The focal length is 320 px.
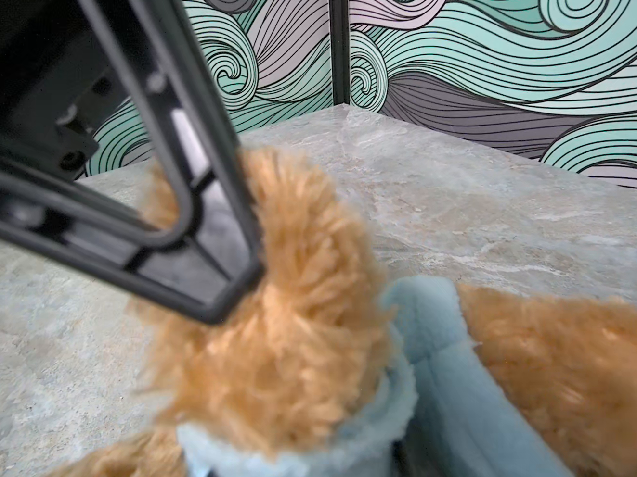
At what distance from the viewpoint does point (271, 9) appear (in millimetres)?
609

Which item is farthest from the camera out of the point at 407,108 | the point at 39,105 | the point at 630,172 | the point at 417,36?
the point at 407,108

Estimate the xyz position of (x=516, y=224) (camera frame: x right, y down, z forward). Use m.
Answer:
(0.209, -0.015, 0.336)

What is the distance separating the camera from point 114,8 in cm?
4.8

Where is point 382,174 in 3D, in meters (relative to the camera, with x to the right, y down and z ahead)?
(0.090, -0.084, 0.444)

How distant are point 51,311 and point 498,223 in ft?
1.409

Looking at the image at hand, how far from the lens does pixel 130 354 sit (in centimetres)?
24.8

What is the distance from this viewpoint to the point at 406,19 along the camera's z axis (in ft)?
1.885

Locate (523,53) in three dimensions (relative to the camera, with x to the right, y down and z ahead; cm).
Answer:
(29.4, -25.0, 44.8)

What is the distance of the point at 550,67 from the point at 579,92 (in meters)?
0.051

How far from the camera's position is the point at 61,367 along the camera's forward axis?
24.4cm

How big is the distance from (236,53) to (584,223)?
598 millimetres

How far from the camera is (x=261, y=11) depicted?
0.600 meters

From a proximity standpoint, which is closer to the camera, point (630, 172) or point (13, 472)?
point (13, 472)

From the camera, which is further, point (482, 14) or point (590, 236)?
point (482, 14)

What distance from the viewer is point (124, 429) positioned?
20.6cm

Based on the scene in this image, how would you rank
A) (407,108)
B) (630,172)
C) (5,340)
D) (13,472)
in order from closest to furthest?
(13,472) → (5,340) → (630,172) → (407,108)

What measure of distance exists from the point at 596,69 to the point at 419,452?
0.518 metres

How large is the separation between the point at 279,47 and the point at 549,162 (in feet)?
1.720

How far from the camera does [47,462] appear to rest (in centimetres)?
19.5

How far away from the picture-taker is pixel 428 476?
6.9 centimetres

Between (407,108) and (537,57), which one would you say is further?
(407,108)

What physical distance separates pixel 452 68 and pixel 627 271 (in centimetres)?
40.1
